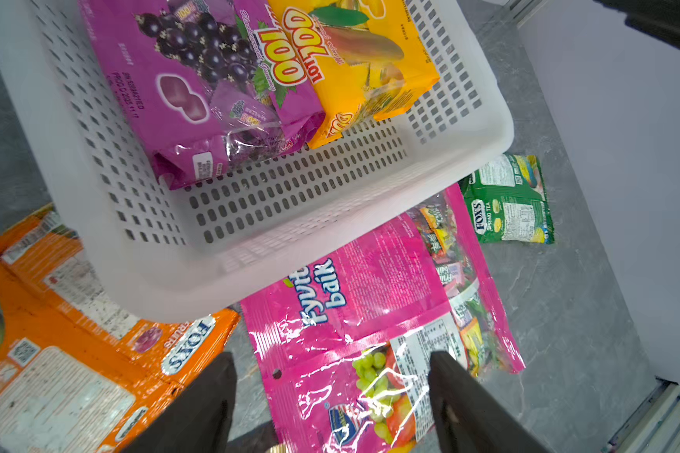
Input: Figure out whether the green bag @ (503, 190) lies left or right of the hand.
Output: right
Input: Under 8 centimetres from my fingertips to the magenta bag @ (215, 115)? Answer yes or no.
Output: No
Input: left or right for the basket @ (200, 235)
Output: left
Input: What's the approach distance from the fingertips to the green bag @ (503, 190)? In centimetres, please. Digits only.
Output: 27.0
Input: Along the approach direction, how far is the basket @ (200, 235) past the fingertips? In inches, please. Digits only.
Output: 5.3
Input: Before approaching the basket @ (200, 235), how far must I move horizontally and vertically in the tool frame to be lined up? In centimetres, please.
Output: 11.2 left, 2.9 down
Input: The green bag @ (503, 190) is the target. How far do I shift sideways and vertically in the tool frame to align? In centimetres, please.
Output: 23.7 right, 4.2 down
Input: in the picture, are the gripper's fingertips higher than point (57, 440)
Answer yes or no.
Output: Yes
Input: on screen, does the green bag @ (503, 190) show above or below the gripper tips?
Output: Above
